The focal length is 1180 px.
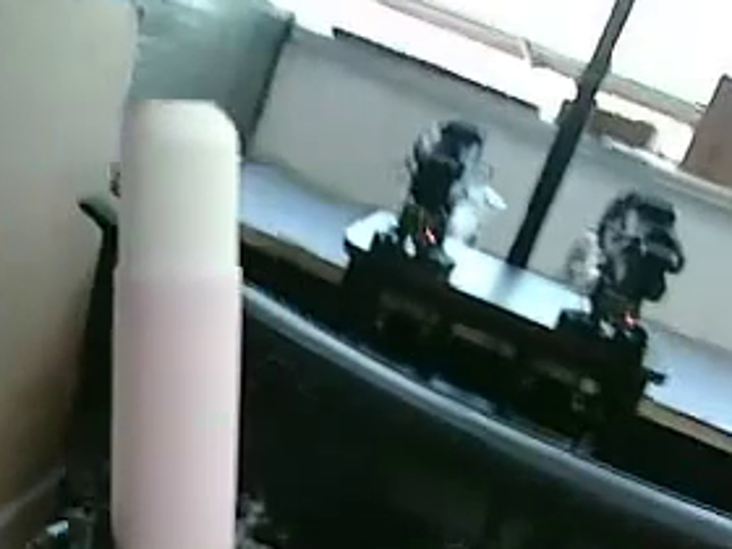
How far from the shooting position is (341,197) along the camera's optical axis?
2139 millimetres

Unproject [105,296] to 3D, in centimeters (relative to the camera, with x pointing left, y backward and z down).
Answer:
(36.0, -161.1, 2.9)

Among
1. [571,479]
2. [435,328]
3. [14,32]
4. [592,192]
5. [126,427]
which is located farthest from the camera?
[592,192]

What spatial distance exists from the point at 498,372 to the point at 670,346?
2.403ft

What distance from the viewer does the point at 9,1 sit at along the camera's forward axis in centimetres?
119.0

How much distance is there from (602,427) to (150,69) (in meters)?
0.788

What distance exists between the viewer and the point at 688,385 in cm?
184.3

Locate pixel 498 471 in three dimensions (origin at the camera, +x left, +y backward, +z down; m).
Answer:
(-0.070, -0.630, 0.105)

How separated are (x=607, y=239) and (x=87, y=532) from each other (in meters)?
1.281

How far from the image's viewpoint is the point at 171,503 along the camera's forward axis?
0.123 m

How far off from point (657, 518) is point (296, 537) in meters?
0.219

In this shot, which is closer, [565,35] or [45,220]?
[45,220]

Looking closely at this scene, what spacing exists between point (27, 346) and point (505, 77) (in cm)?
113.7

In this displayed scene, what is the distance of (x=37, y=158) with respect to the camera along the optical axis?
1334 millimetres

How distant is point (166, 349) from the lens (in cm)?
12.1

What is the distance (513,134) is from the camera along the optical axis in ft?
7.068

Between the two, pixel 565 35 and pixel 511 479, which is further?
pixel 565 35

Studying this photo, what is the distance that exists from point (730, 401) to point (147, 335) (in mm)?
1824

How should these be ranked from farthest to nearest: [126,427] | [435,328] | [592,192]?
[592,192]
[435,328]
[126,427]

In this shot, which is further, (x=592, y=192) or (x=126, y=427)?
(x=592, y=192)

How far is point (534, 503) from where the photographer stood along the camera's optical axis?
2.079ft

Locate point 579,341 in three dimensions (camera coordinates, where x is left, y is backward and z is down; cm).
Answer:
(-23.5, -134.9, 7.6)

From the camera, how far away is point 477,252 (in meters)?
1.663
